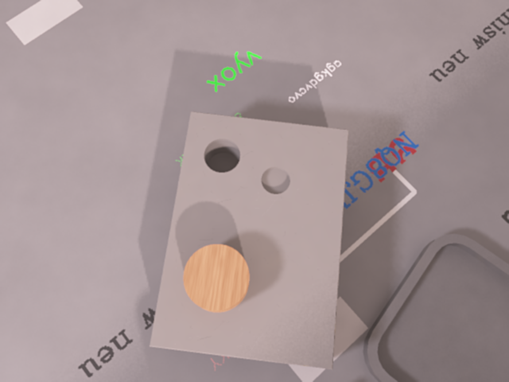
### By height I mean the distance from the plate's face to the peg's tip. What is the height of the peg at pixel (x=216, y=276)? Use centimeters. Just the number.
2.1

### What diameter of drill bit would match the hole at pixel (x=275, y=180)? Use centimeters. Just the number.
2.0

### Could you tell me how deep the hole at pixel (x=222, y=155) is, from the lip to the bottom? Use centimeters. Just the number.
2.7

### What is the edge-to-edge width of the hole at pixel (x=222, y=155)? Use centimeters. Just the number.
2.6

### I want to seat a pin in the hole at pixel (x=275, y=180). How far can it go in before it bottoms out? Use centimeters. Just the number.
0.4

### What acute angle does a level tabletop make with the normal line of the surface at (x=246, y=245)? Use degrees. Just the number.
90

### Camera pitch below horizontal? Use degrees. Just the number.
73

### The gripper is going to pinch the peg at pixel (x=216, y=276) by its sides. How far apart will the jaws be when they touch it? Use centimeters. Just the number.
4.1

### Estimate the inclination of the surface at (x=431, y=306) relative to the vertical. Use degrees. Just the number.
90

